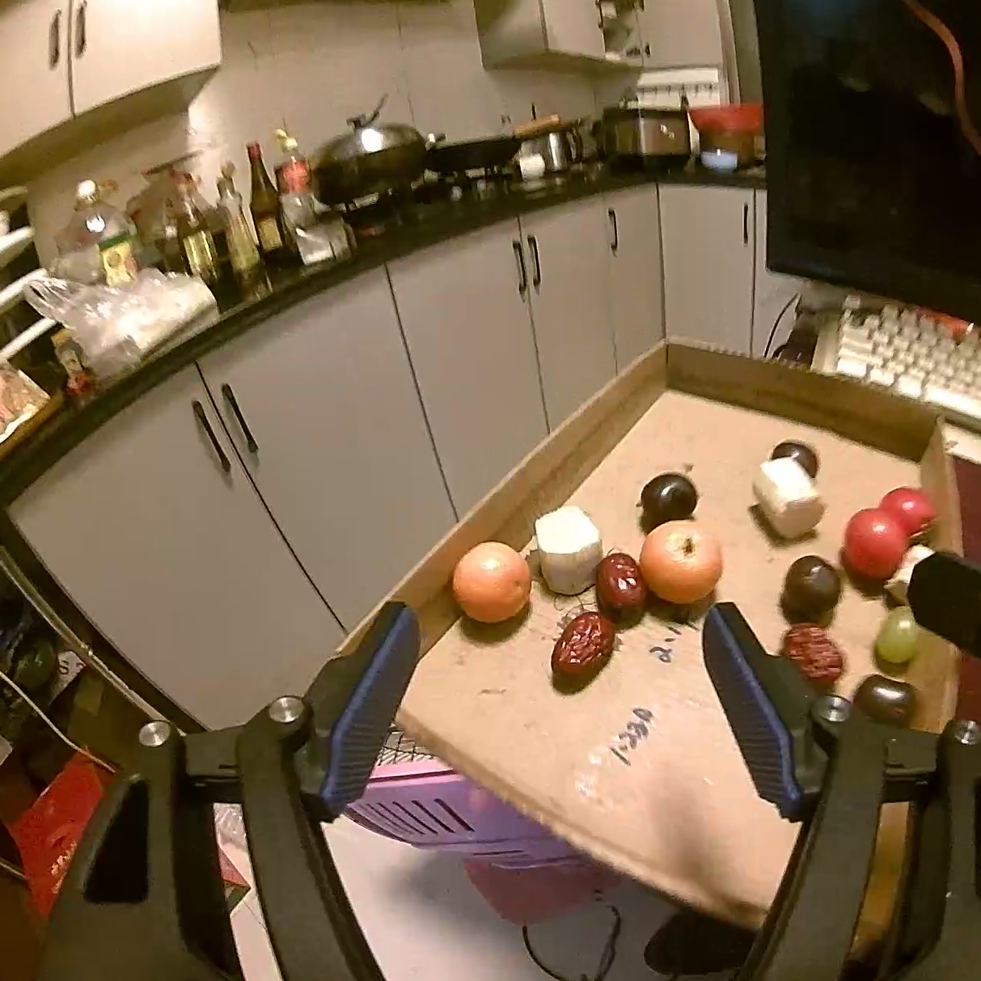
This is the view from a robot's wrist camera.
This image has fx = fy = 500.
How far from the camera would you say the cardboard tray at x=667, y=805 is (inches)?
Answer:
5.3
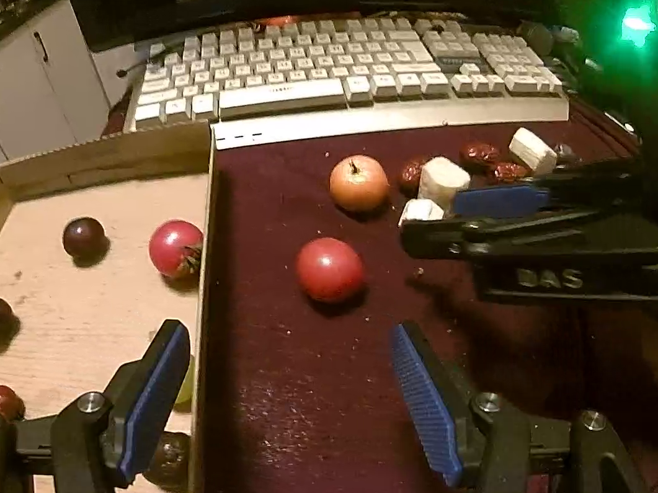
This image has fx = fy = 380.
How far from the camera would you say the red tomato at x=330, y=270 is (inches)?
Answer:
6.8
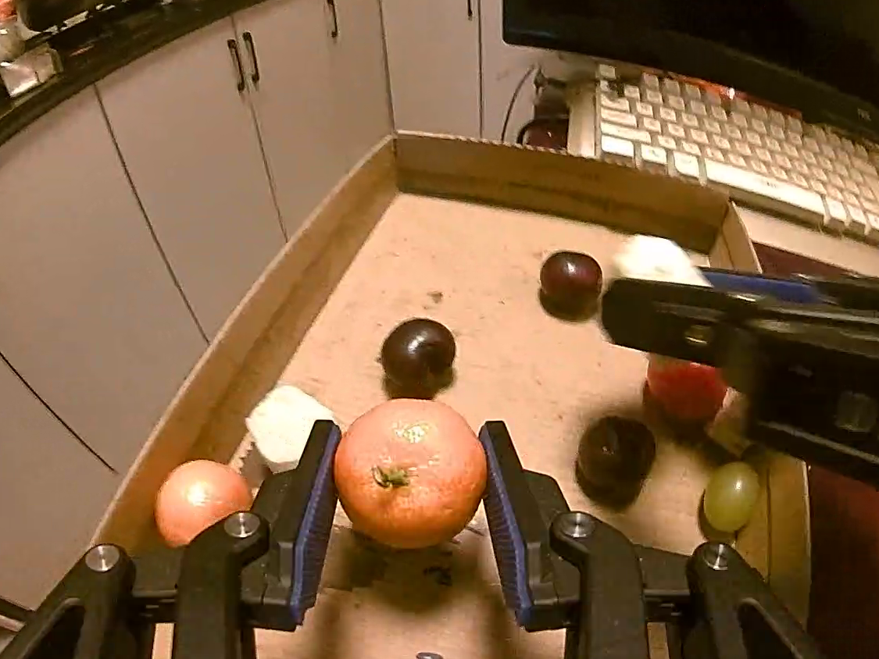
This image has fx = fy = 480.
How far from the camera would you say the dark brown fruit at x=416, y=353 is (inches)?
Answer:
6.4
